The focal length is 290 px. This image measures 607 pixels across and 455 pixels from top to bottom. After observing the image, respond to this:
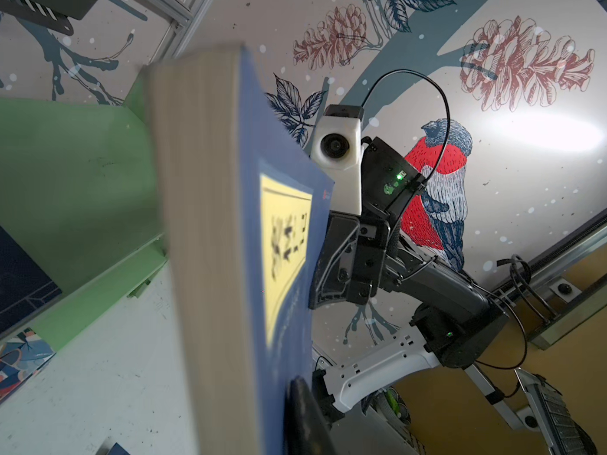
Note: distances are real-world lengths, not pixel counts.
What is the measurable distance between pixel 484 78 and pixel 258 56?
0.498m

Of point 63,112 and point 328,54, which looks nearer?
point 63,112

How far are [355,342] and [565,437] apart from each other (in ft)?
1.453

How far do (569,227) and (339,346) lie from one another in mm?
622

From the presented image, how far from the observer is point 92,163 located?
0.941 feet

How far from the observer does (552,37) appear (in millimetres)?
629

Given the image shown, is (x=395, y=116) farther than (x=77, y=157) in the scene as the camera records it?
Yes

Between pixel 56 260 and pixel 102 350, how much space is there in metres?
0.321

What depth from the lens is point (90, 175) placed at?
27.3 centimetres

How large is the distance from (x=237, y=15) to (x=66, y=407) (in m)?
0.794

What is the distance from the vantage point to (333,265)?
0.888ft

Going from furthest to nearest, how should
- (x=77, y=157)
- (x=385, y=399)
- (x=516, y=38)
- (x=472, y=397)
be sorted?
(x=472, y=397) → (x=385, y=399) → (x=516, y=38) → (x=77, y=157)

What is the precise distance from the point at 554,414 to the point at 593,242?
14.12 inches

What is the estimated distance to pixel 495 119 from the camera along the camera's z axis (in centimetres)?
68.6

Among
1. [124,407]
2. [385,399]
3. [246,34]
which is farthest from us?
[385,399]

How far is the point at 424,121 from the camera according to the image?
70.0 cm

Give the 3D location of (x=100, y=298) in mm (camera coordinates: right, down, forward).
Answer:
(-268, 87, 355)

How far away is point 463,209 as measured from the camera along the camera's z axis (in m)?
0.756

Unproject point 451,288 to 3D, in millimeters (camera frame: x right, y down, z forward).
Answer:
(200, 78, 435)

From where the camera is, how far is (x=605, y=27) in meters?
0.619

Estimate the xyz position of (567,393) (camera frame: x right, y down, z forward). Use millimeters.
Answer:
(673, 401, 864)

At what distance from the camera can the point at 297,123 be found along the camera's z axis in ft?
2.399

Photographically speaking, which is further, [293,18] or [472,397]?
[472,397]
